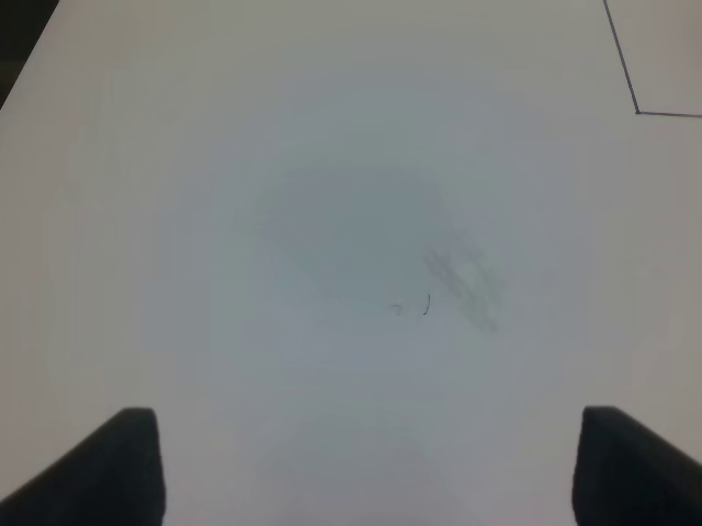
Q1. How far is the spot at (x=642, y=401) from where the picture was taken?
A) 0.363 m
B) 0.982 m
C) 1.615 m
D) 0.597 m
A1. A

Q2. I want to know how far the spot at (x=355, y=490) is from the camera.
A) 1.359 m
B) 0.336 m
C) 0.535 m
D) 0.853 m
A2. B

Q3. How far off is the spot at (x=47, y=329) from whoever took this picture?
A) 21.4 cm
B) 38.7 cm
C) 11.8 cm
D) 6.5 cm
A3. B

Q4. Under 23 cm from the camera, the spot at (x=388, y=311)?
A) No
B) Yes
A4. A

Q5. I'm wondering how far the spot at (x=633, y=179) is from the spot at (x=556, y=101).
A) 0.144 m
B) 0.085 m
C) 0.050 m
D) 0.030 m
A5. B

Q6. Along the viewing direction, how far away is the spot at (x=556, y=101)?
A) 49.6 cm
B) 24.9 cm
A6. A

